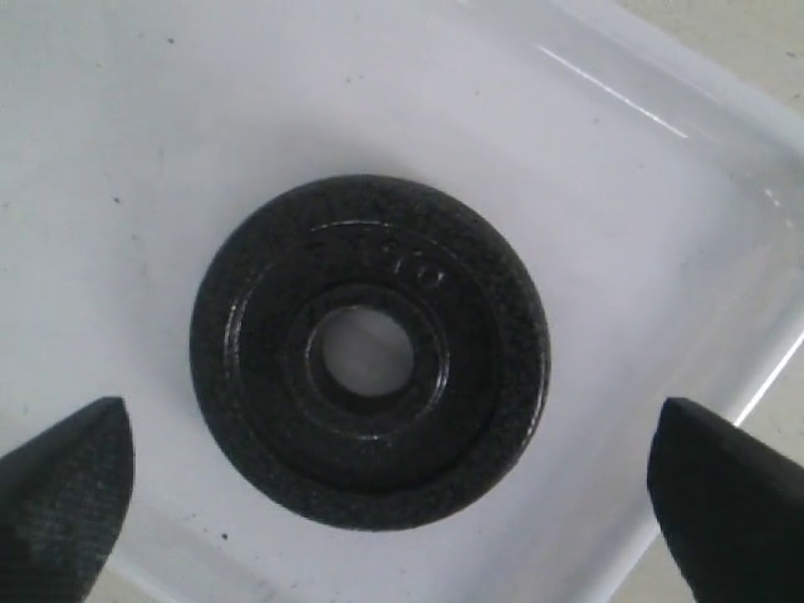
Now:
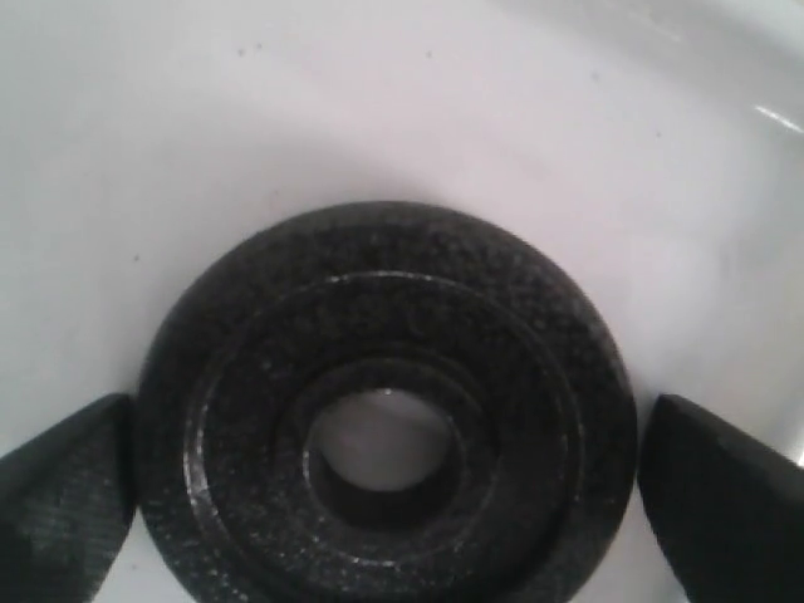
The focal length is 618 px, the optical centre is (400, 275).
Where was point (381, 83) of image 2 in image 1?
[458, 154]
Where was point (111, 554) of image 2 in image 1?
on the gripper
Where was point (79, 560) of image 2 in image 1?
on the gripper
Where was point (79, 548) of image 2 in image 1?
on the gripper
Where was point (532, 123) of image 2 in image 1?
[553, 190]
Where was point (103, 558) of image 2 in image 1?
on the gripper
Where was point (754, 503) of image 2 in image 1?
on the gripper
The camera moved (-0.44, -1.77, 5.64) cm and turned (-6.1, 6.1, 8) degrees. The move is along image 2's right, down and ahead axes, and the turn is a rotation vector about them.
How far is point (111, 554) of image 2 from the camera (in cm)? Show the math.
Match in image 1: it moves with the camera, so can't triangulate
Depth by eye ≈ 10.9 cm
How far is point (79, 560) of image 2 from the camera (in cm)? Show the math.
Match in image 1: it moves with the camera, so can't triangulate
Depth by eye ≈ 9.9 cm
